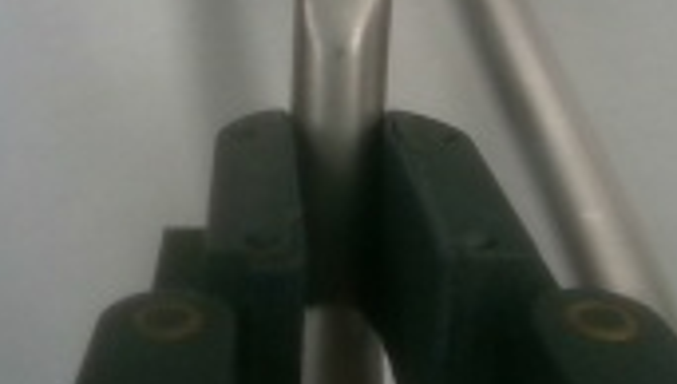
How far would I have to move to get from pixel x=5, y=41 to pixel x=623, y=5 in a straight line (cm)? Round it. They're about 11 cm apart.
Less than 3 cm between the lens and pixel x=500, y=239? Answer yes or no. no
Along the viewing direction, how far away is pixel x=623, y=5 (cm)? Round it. 16 cm, roughly.
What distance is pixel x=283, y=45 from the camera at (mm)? It's roughly 149 mm from the lens.
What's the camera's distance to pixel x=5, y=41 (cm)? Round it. The depth is 14 cm.
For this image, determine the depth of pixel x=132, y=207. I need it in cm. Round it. I'd say 15 cm.
